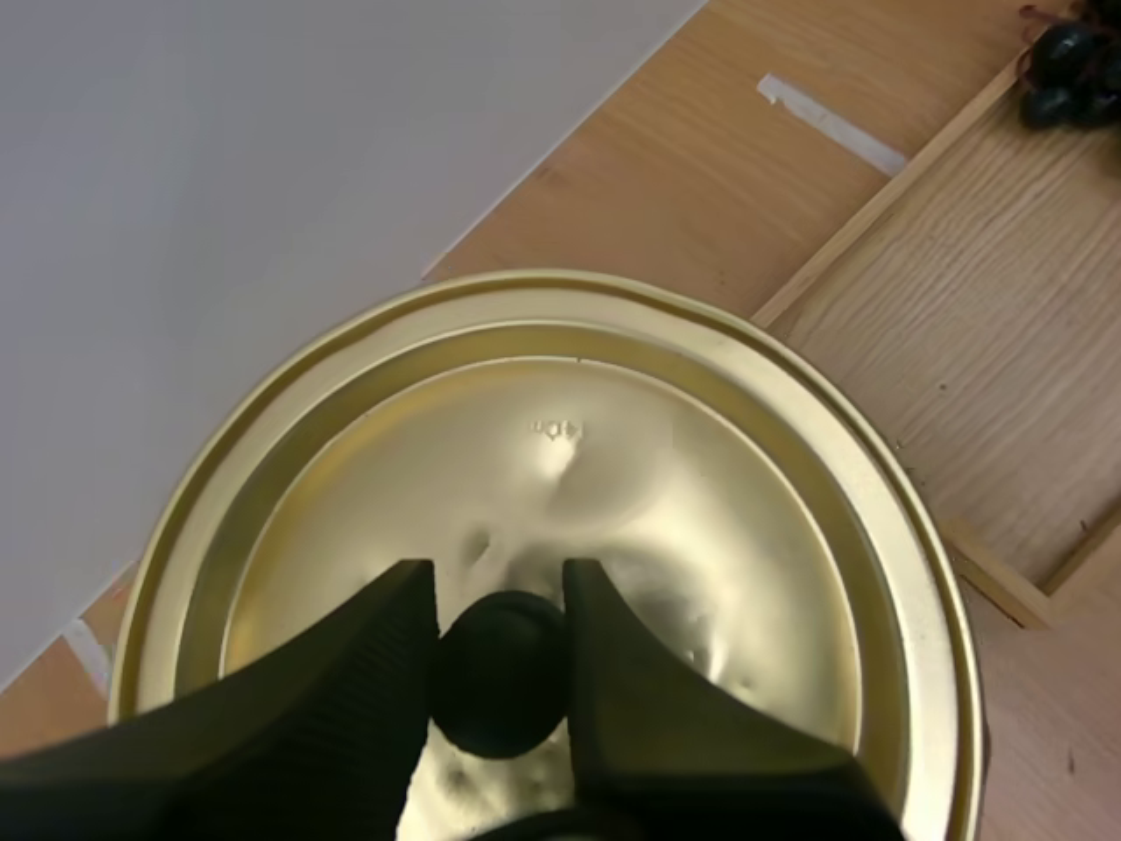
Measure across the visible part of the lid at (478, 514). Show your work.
True size ≈ 15.3 cm
Opposite edges: (190, 470), (955, 587)
Size in pixels = √((955 - 190)² + (587 - 470)²) = 774 px
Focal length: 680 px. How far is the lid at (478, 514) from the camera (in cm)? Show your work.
Distance from the camera = focal length · true size / size in pixels = 680 · 15.3 / 774 = 13.4 cm
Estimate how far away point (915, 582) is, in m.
0.124
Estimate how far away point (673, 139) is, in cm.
34.6
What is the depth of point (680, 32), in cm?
36.1
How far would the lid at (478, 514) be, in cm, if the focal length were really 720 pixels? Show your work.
Distance from the camera = focal length · true size / size in pixels = 720 · 15.3 / 774 = 14.2 cm
